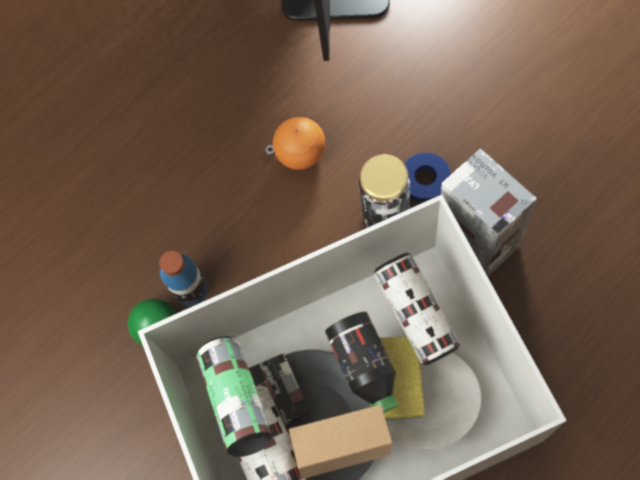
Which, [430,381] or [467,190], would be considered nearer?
[467,190]

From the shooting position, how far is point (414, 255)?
3.987ft

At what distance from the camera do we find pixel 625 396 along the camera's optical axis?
44.48 inches

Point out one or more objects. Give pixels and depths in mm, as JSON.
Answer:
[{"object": "bottle", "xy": [363, 360], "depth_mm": 1039}, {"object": "can", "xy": [416, 308], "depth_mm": 1061}]

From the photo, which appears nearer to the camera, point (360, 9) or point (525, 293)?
point (525, 293)

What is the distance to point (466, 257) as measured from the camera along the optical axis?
1.062 meters

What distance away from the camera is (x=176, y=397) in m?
1.070

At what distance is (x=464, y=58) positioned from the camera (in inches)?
52.16

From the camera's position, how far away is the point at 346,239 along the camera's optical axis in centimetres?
105.7

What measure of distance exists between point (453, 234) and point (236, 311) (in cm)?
28.8

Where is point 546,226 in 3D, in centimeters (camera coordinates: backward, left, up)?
(-122.0, -31.5, 1.9)

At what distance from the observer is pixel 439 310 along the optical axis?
1072mm

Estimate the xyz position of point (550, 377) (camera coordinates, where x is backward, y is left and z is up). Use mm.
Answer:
(-1147, -301, -180)

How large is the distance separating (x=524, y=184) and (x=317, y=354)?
0.383 meters

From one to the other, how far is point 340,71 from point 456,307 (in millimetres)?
408

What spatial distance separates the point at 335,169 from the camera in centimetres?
127.9

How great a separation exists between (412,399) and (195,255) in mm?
380

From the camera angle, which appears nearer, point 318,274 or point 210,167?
point 318,274
